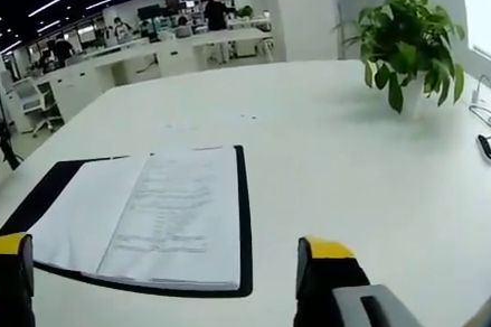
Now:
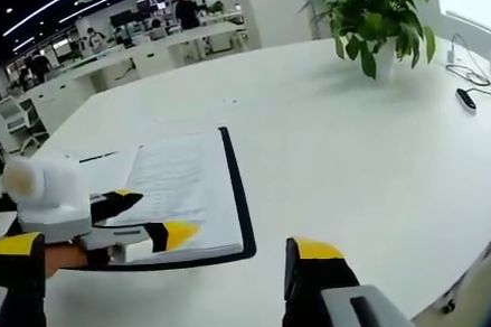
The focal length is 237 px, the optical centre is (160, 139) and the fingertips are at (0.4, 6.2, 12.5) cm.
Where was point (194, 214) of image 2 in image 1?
[195, 241]
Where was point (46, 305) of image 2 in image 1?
[34, 305]
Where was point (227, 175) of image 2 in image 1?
[236, 201]
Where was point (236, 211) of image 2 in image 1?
[239, 243]
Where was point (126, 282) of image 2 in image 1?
[119, 300]
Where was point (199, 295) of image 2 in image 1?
[189, 326]
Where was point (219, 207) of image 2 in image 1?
[222, 237]
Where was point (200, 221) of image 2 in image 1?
[201, 250]
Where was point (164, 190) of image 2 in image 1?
[169, 209]
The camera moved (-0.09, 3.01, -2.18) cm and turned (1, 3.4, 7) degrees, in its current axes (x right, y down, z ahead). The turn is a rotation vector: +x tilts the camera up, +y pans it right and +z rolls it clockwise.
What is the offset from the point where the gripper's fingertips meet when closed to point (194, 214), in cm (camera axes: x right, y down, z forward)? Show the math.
Same point in image 1: (195, 241)
Lens distortion: too large to triangulate
Depth by eye: about 30.9 cm
Right of the camera: about 4.6 cm
Down from the camera: about 10.2 cm
From the fingertips = (right, down, depth) - fingertips = (4.6, 10.2, 30.9) - (0.4, 6.2, 12.5) = (4.2, 4.0, 18.4) cm
Would closing now pinch that exact spot? no
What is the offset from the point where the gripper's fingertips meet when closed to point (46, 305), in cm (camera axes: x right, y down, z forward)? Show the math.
Same point in image 1: (34, 305)
Lens distortion: too large to triangulate
Depth by eye: about 24.4 cm
Right of the camera: about -16.1 cm
Down from the camera: about 23.4 cm
From the fingertips = (right, down, depth) - fingertips = (-16.1, 23.4, 24.4) - (0.4, 6.2, 12.5) = (-16.5, 17.2, 11.9) cm
Would closing now pinch that exact spot? no
